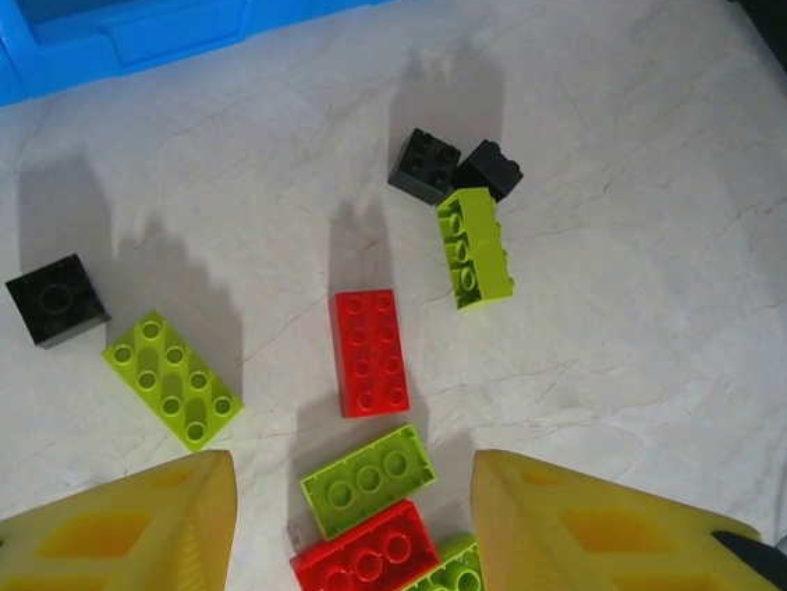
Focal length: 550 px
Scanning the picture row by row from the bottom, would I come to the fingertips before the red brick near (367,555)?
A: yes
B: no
B
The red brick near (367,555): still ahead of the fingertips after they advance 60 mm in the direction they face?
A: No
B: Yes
B
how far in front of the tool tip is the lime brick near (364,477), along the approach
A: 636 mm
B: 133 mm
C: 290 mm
B
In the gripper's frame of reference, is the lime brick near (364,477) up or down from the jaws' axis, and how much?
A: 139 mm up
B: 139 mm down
B
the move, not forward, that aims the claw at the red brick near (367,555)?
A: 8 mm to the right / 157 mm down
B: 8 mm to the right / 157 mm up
A
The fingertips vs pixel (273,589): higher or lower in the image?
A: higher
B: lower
A
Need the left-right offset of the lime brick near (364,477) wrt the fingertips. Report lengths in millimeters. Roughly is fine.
7 mm to the right.
